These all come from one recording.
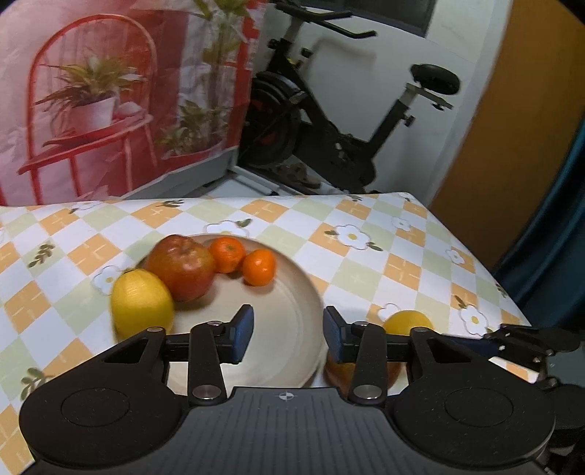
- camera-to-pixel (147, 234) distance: 13 inches
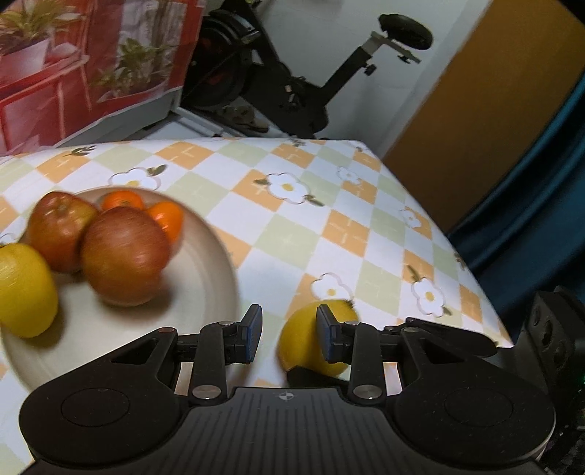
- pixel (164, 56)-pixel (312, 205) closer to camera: Pixel (312, 205)
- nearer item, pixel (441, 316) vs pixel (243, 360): Pixel (243, 360)
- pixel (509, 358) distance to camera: 6 inches
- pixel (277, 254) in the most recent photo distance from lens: 10 inches
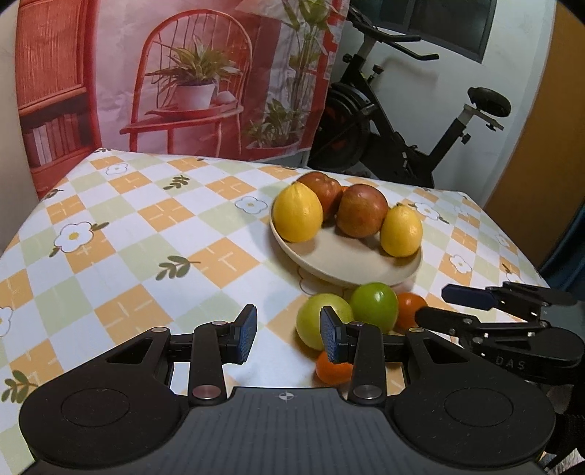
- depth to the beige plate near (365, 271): 12 inches
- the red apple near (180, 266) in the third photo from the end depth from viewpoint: 9 inches
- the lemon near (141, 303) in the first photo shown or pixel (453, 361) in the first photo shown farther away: The lemon near (141, 303) in the first photo shown
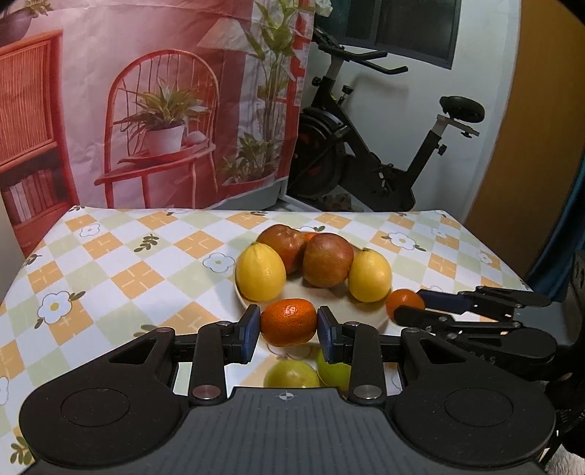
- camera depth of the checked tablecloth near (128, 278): 13 inches
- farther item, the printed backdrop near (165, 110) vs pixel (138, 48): The printed backdrop near (165, 110)
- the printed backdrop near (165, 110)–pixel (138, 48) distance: 9 inches
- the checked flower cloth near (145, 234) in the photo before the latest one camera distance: 11 inches
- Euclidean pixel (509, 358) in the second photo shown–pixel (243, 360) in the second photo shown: 8 inches
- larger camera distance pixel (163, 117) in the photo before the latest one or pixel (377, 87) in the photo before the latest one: Pixel (377, 87) in the photo before the latest one
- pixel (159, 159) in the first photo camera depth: 35 inches
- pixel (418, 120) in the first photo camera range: 45 inches
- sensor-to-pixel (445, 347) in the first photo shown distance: 3 inches
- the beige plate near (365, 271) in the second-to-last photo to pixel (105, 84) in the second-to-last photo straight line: 29 inches
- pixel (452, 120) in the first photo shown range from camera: 41 inches
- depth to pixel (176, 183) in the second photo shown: 11 inches
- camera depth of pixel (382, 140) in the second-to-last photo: 48 inches
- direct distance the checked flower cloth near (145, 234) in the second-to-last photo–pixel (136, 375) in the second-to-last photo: 10 inches
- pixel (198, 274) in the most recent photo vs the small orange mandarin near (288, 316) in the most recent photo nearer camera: The small orange mandarin near (288, 316) in the most recent photo
